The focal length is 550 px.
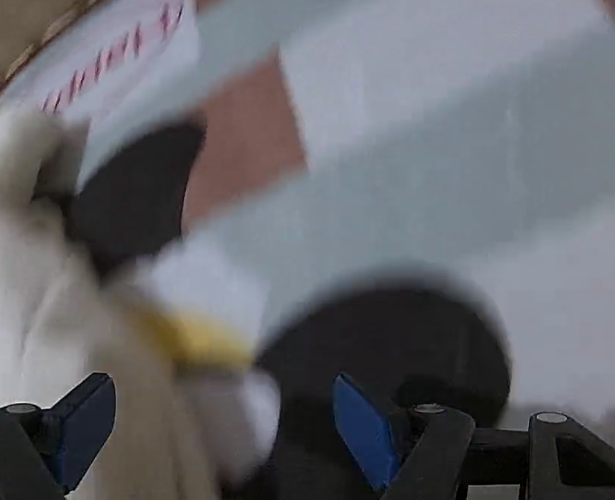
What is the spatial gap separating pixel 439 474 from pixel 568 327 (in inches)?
4.07

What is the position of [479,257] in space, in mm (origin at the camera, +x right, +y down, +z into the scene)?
(57, 2, 179)

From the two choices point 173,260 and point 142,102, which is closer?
point 173,260

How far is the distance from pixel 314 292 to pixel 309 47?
0.382 ft

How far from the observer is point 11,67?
44.5 centimetres

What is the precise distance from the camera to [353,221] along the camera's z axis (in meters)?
0.210

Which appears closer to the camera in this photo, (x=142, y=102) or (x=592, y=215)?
(x=592, y=215)

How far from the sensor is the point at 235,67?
0.891ft

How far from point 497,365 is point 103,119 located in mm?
272

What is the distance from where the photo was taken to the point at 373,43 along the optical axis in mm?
227

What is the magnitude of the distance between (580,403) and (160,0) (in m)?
0.335

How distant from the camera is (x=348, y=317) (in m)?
0.199

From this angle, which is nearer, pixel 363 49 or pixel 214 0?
pixel 363 49

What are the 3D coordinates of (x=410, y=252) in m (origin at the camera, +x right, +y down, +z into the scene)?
(0.036, 0.001, 0.193)

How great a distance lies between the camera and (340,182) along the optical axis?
8.59 inches

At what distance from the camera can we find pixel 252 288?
0.740 ft

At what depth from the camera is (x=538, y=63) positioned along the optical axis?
18.4cm

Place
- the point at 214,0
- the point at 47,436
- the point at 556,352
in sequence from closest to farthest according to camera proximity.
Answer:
the point at 47,436, the point at 556,352, the point at 214,0

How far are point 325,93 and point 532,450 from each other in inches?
7.28

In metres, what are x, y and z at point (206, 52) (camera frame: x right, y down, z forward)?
(-0.054, -0.110, 0.290)

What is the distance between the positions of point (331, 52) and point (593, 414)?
0.181 m

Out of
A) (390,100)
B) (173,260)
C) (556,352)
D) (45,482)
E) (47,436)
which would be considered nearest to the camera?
(45,482)

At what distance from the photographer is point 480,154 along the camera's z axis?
188mm
